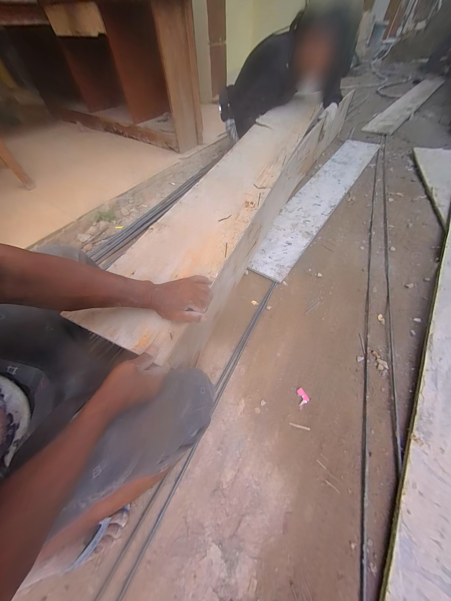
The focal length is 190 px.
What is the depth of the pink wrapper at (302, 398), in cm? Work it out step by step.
Opposite edges: (298, 388), (302, 408)
Actual span ≈ 5.8 cm
Span in pixels = sqrt((302 - 298)^2 + (408 - 388)^2) = 20 px
Distance = focal length * actual span / span in pixels = 190 * 5.8 / 20 = 55.1 cm
